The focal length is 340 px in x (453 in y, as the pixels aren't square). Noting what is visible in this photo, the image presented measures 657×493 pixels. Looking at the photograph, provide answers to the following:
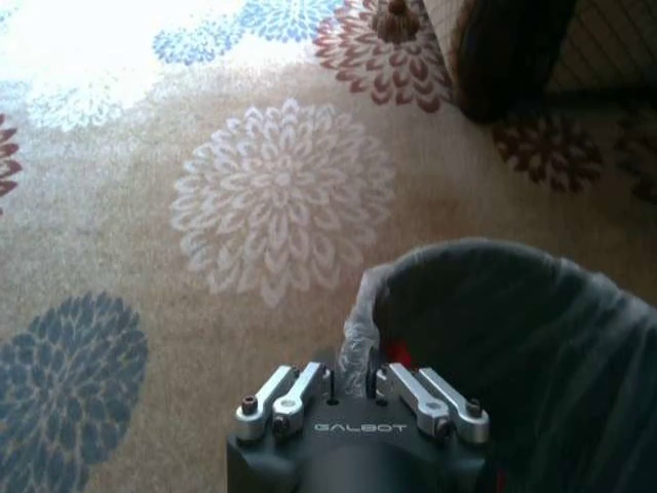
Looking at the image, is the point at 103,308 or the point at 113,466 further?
the point at 103,308

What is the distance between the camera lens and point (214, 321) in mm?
563

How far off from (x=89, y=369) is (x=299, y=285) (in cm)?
34.9

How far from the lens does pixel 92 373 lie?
20.66 inches

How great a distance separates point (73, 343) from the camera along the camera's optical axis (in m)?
0.55

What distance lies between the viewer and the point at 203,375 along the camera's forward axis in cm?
52.0

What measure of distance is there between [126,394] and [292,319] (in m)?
0.27

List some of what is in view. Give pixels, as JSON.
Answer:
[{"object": "trash bin", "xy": [534, 340]}]

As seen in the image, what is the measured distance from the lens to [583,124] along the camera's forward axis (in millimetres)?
774

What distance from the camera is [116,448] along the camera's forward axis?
47.3 cm

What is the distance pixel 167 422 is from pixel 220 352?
103 mm

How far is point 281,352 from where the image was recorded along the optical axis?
1.762 feet

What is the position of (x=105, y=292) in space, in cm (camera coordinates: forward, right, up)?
(59.2, -40.9, -5.8)

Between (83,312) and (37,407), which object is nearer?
(37,407)

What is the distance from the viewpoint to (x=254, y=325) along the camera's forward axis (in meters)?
0.56

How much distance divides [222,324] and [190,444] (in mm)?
145

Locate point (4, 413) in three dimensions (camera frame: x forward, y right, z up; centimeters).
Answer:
(50.4, -50.0, -18.8)

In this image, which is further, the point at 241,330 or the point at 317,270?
the point at 317,270
